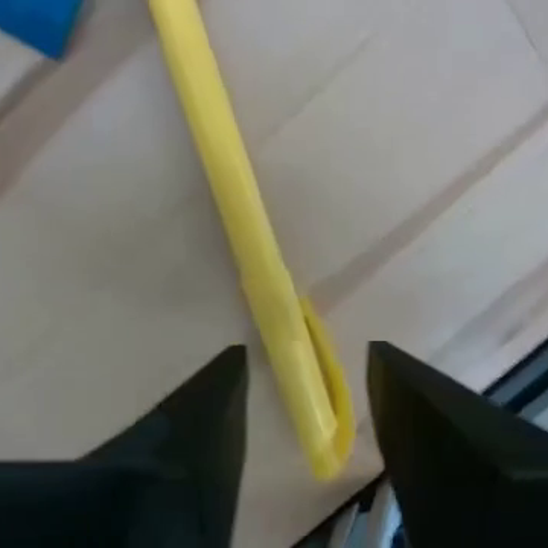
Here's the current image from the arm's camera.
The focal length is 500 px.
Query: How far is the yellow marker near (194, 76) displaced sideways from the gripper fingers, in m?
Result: Relative to the jaws, the side-to-side position of the yellow marker near (194, 76) is 0.024 metres left.
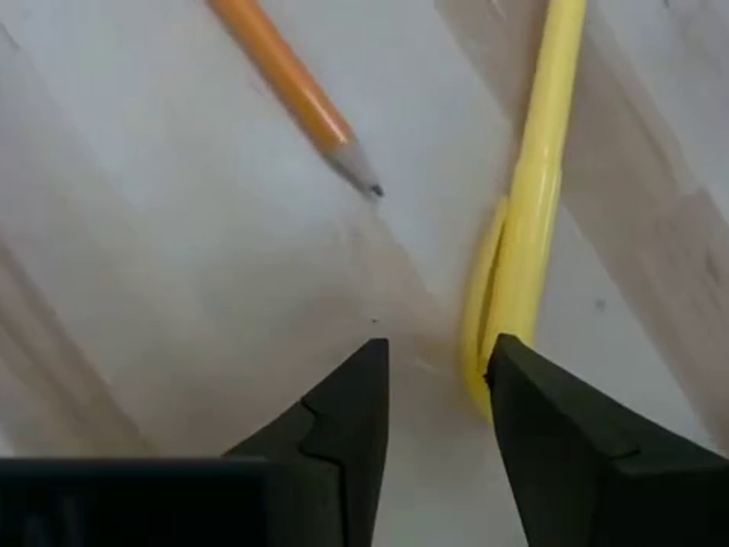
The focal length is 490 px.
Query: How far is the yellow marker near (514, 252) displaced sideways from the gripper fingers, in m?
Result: Relative to the jaws, the side-to-side position of the yellow marker near (514, 252) is 0.017 metres right.
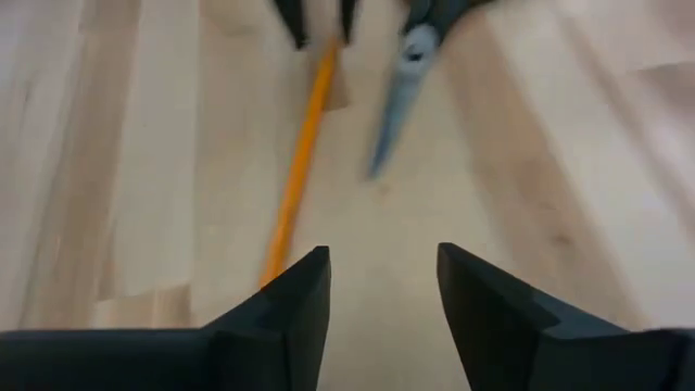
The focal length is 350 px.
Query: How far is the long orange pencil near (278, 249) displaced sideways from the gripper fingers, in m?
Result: Relative to the jaws, the side-to-side position of the long orange pencil near (278, 249) is 0.040 metres left.
